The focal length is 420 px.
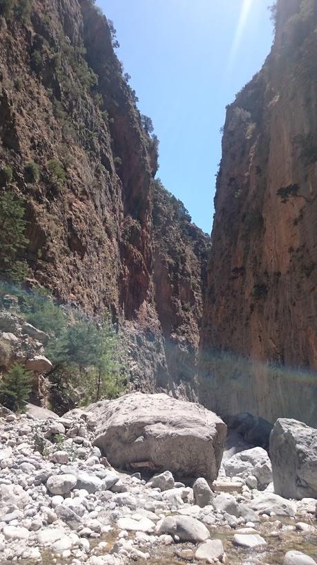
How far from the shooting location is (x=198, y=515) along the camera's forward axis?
187 inches

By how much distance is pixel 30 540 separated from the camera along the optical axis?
369 centimetres

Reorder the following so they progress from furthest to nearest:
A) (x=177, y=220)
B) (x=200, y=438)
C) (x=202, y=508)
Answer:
(x=177, y=220) → (x=200, y=438) → (x=202, y=508)

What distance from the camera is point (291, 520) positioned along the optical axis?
4934mm

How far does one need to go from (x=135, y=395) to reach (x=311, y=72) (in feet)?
62.5

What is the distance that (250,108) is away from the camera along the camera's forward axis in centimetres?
4531

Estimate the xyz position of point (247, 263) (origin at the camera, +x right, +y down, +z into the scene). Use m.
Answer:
(6.18, -1.34, 29.39)

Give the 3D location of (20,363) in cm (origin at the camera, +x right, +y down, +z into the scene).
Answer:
(-358, 209, 1098)

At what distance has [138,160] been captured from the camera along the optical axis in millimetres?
48906

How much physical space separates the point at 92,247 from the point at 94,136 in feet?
39.0

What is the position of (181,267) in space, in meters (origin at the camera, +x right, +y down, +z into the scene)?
(3.39, -2.16, 63.00)

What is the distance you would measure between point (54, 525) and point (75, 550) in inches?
18.1

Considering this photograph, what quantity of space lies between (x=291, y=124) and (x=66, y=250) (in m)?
15.3

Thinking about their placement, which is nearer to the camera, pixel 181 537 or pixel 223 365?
pixel 181 537

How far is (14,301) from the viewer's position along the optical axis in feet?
62.0

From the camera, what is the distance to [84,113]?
3750 centimetres

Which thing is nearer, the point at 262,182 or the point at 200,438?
the point at 200,438

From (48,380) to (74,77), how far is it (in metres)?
31.6

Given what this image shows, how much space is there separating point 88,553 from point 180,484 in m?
2.49

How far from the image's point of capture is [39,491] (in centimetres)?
471

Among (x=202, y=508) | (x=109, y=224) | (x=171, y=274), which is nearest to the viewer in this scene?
(x=202, y=508)

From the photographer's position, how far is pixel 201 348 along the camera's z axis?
38.6 meters

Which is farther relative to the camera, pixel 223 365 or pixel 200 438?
pixel 223 365
